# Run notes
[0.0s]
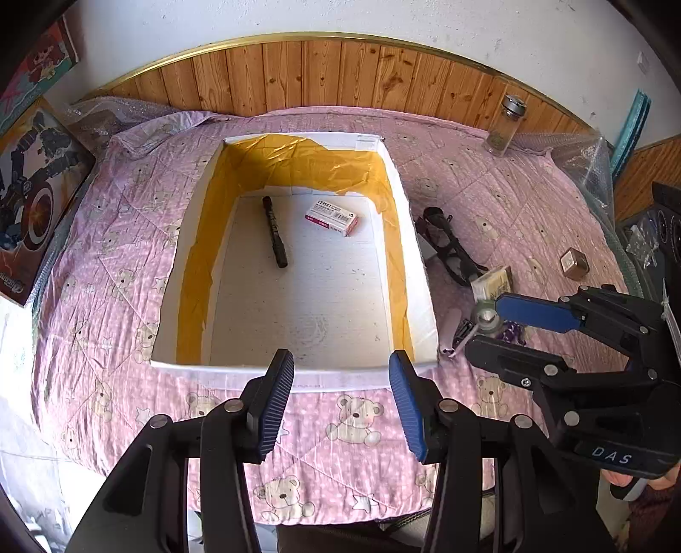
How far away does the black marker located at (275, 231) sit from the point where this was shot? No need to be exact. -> 36 cm
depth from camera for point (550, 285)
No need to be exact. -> 37 cm
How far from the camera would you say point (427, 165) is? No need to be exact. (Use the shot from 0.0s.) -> 49 cm
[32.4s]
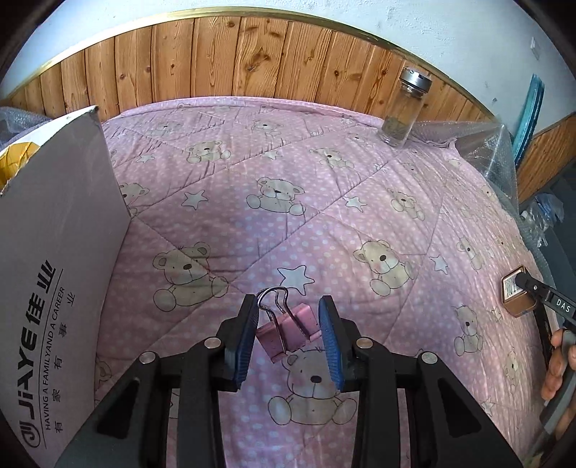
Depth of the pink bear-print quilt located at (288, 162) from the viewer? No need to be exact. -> 28 cm
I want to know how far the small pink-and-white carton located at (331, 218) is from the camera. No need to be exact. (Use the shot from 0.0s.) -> 37 cm
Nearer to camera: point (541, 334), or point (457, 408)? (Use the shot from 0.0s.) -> point (457, 408)
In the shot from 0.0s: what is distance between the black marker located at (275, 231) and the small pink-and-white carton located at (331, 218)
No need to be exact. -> 8 cm
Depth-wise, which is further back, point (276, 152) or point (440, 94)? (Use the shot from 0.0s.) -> point (440, 94)
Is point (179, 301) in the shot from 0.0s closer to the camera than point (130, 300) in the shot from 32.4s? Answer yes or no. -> no
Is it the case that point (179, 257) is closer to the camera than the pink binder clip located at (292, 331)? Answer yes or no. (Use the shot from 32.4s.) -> no
